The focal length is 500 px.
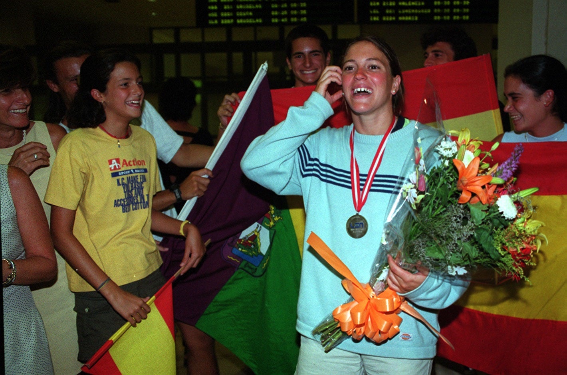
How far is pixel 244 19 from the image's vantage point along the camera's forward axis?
5.66 m

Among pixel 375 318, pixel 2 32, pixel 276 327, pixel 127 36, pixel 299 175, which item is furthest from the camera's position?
pixel 127 36

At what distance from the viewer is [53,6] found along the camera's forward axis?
318 inches

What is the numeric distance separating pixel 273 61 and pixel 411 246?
25.8 feet

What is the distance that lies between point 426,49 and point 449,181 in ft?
7.43

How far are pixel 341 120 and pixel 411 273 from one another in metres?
1.25

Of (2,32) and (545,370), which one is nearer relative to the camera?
(545,370)

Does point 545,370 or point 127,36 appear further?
point 127,36

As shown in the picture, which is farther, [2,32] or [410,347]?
[2,32]

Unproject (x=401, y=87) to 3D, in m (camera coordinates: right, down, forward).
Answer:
(0.47, -0.39, 1.97)

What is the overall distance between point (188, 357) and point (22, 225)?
1202 millimetres

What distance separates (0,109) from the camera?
1.94 m

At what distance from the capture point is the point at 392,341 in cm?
167

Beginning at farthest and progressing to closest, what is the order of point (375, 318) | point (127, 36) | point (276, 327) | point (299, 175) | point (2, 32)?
1. point (127, 36)
2. point (2, 32)
3. point (276, 327)
4. point (299, 175)
5. point (375, 318)

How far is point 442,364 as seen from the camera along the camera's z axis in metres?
3.38

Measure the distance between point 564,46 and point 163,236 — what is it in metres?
3.34

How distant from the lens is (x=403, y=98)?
2002mm

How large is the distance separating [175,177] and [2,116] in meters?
1.65

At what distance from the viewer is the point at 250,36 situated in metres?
9.14

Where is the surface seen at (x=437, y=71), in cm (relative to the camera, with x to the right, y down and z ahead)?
(83, -63, 269)

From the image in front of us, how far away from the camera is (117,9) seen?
823 cm

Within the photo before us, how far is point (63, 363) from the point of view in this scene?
2123mm

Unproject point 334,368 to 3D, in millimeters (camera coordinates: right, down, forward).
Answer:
(178, 633, 1738)
